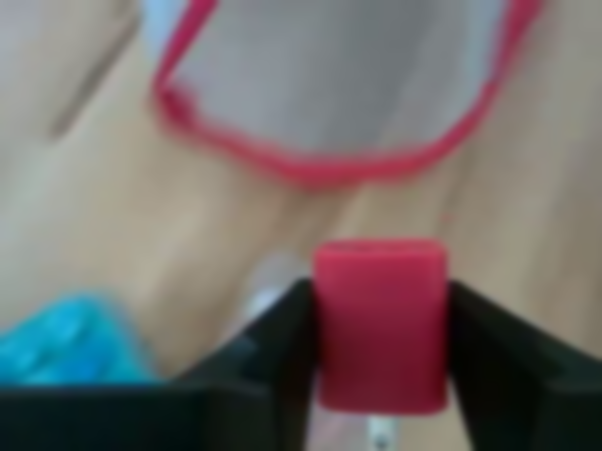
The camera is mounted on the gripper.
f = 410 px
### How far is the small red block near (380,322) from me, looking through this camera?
Relative to the camera, the small red block near (380,322) sits at a depth of 3.4 in.

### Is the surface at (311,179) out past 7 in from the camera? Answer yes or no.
yes

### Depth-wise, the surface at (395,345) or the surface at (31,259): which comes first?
Comparing the surface at (395,345) and the surface at (31,259), the smaller distance from the camera belongs to the surface at (395,345).

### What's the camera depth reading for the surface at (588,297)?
The scene depth at the surface at (588,297) is 9.0 in.

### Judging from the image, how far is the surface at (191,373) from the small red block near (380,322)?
The Euclidean distance from the surface at (191,373) to the small red block near (380,322) measures 1.6 in.

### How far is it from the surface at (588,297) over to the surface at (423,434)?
As the crow flies, the surface at (588,297) to the surface at (423,434) is 5.1 in.

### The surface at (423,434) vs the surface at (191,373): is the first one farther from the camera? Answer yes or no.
yes

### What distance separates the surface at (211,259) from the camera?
In camera coordinates, the surface at (211,259) has a depth of 9.3 in.

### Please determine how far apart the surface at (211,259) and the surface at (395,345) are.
Measured point to point, the surface at (211,259) and the surface at (395,345) are 6.6 in apart.

